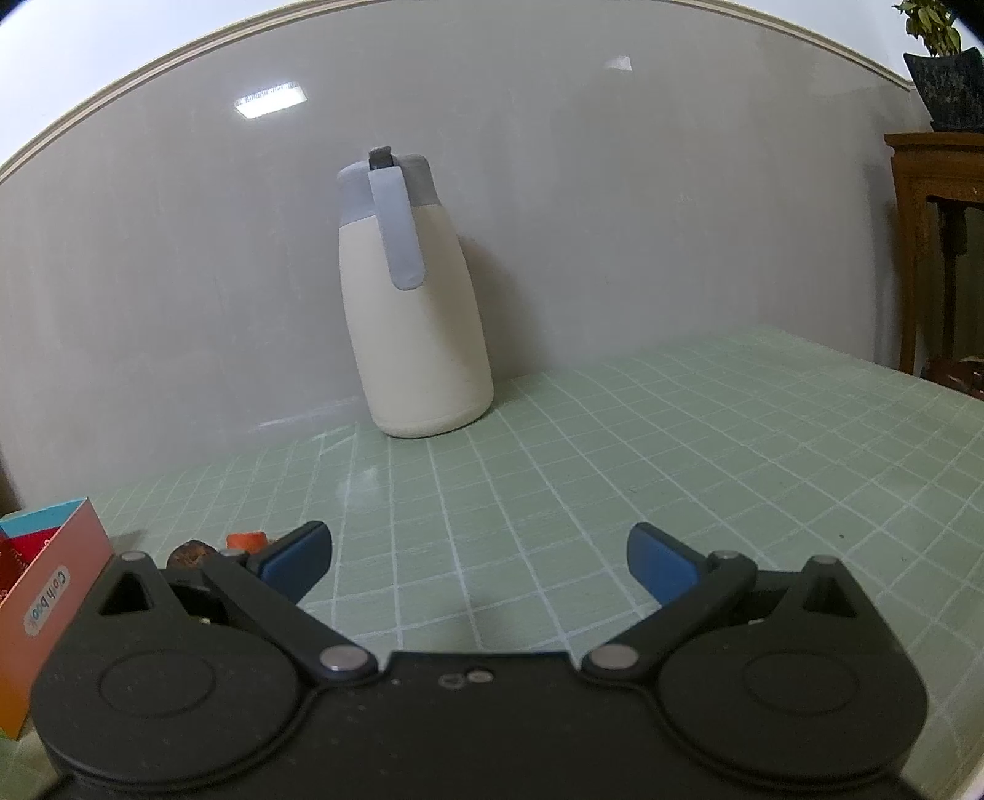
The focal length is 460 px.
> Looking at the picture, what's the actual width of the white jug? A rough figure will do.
~12cm
